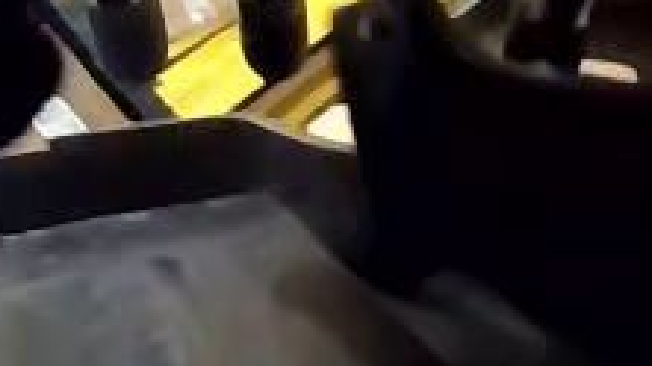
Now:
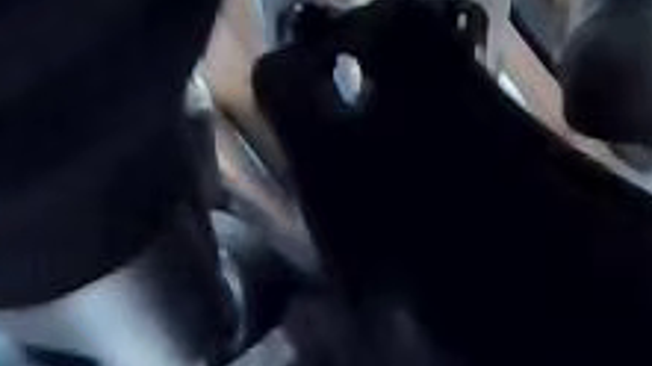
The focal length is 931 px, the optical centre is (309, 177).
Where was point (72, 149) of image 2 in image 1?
on the gripper
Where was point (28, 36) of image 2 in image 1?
on the gripper
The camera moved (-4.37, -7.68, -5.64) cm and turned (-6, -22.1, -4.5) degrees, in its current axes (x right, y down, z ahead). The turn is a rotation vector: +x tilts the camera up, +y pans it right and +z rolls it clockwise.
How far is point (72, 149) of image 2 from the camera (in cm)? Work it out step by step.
Same point in image 1: it moves with the camera, so can't triangulate
Depth by eye ≈ 8.7 cm
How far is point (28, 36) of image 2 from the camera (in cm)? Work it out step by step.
Same point in image 1: it moves with the camera, so can't triangulate
Depth by eye ≈ 7.2 cm
